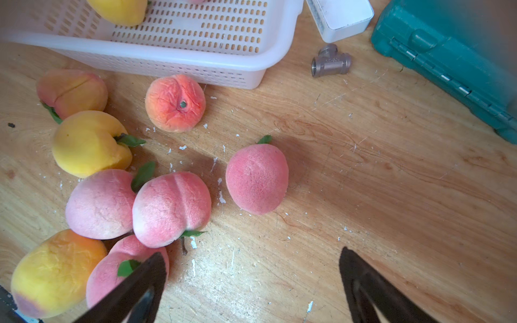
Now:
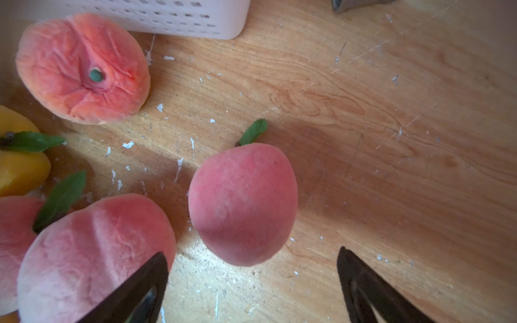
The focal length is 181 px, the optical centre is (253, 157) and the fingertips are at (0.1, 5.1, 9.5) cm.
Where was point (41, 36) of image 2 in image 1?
[164, 85]
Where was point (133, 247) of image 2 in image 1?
[195, 194]
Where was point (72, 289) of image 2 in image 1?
[168, 206]
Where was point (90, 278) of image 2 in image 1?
[175, 204]
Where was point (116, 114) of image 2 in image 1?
[186, 125]
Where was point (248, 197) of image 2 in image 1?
[261, 164]
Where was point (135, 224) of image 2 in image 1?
[195, 183]
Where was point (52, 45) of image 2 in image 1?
[168, 89]
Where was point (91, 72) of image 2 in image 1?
[181, 102]
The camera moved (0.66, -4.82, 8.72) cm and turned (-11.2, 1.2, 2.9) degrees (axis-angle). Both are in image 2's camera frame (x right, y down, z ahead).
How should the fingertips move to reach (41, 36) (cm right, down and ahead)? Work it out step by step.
Match in image 1: (164, 85)
Lens distortion: small
Corrected for the turn = (164, 85) rotated by (11.2, -1.2, -2.9) degrees = (145, 44)
Disparity in x = 145 - 41 = 104 px
Pixels from centre = 145 - 253 = -108 px
Depth = (focal length · move right - pixels from centre · move ahead) / disparity = (181 · 0.66 - (-108) · 8.72) / 104 = (119.46 - (-941.76)) / 104 = 1061.22 / 104 = 10.2 cm
Right of the camera ≈ -12.0 cm
Down from the camera ≈ -6.4 cm
Offset = (right, down, depth) - fingertips = (-12.0, -6.4, 10.2) - (0.1, 5.1, 9.5) = (-12.1, -11.5, 0.7) cm
Would closing now pinch that exact spot? no
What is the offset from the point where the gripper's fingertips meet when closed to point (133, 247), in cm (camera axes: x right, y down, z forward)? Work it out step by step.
Match in image 1: (195, 194)
Lens distortion: small
Corrected for the turn = (195, 194) rotated by (11.2, -1.2, -2.9) degrees = (193, 161)
Disparity in y = 161 - 247 = -86 px
Pixels from centre = 161 - 157 = 4 px
Depth = (focal length · move down - pixels from centre · move ahead) / disparity = (181 · (-4.82) - 4 · 8.72) / (-86) = (-872.42 - 34.88) / (-86) = -907.3 / (-86) = 10.5 cm
Right of the camera ≈ -6.9 cm
Down from the camera ≈ 4.9 cm
Offset = (right, down, depth) - fingertips = (-6.9, 4.9, 10.5) - (0.1, 5.1, 9.5) = (-7.0, -0.2, 1.0) cm
Would closing now pinch that exact spot? no
